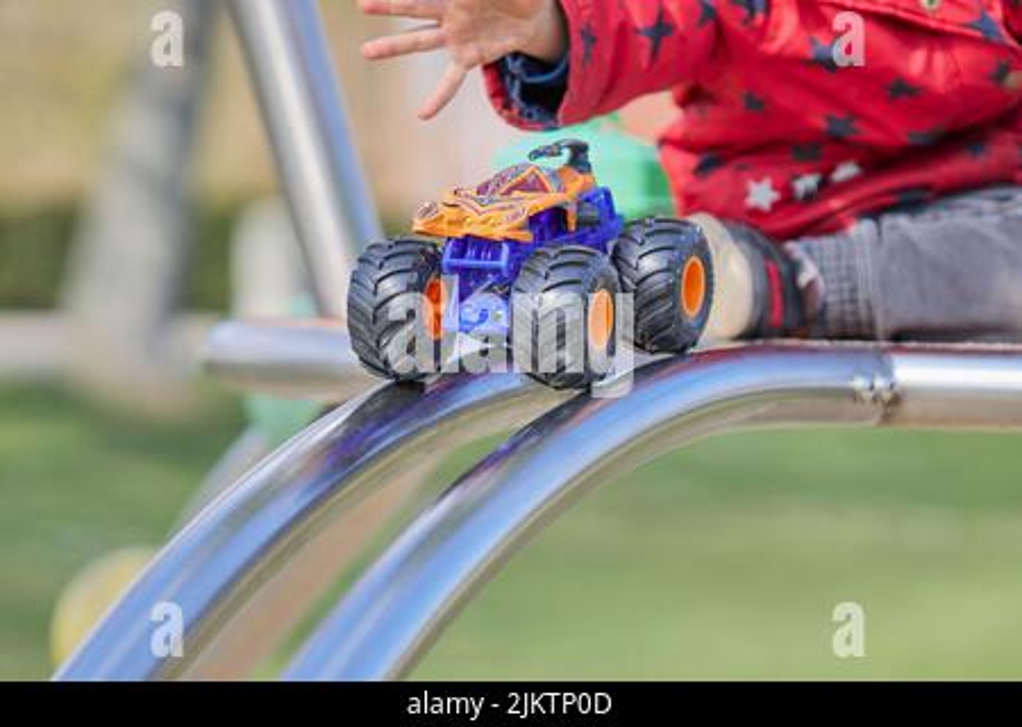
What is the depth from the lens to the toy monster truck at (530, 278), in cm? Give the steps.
Edge pixels: (353, 352), (698, 228)
Physical size across the view ≈ 17.7 cm
Apparent size = √((698 - 353)² + (352 - 228)²) = 367 px
Focal length ≈ 4740 px
Depth = focal length × physical size / apparent size = 4740 × 17.7 / 367 = 228.6 cm
